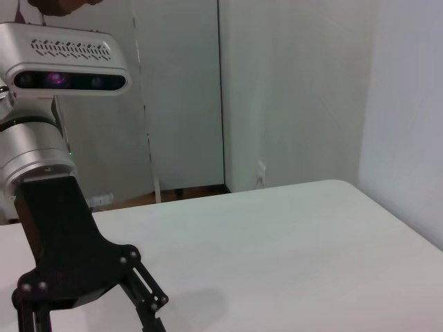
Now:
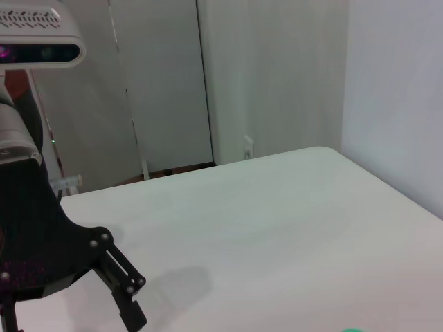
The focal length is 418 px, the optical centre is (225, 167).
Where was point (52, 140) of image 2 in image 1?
[70, 152]
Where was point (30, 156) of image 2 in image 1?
[69, 174]
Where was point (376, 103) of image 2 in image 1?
[393, 140]
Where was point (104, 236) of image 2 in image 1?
[133, 254]
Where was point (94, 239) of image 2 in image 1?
[124, 256]
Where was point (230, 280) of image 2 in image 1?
[243, 305]
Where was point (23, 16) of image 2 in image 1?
[79, 47]
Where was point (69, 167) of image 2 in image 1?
[84, 180]
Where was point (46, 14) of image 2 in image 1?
[99, 46]
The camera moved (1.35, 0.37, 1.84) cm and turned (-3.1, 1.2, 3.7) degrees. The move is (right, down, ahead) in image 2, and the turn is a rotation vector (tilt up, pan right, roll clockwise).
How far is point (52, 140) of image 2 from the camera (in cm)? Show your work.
In image 1: (70, 152)
Lens distortion: small
Corrected for the turn = (70, 152) rotated by (3.1, -1.2, -3.7) degrees = (58, 140)
Parallax in x = 58 - 52 = 6 px, too small to triangulate
Depth ≈ 189.6 cm
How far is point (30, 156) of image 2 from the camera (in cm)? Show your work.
In image 1: (69, 174)
Lens distortion: small
Corrected for the turn = (69, 174) rotated by (3.1, -1.2, -3.7) degrees = (59, 162)
Parallax in x = 59 - 30 = 29 px
Pixels from centre = 59 - 225 = -166 px
Depth = (focal length · move right - pixels from centre · move ahead) / parallax = (418 · 1.35 - (-166) · 1.84) / 29 = (564.3 - (-305.44)) / 29 = 869.74 / 29 = 30.0 cm
